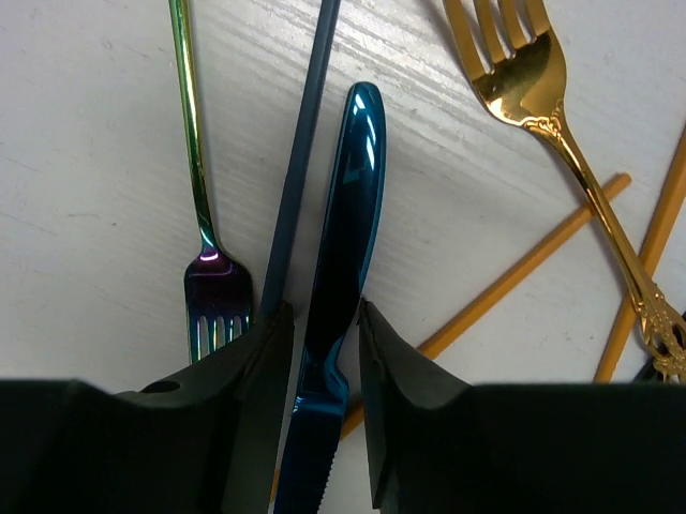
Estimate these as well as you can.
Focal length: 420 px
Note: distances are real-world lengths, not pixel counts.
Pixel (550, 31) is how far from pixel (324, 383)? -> Close to 13.3 centimeters.
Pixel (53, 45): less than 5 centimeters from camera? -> no
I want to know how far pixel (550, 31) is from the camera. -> Roughly 12.0 centimeters from the viewpoint.
